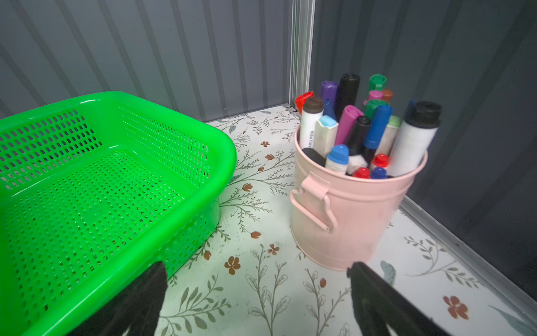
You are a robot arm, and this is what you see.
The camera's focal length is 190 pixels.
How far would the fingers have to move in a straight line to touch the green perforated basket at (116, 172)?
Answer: Approximately 32.5 cm.
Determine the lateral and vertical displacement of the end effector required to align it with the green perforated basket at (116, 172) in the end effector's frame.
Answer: 24.1 cm left; 6.1 cm down.
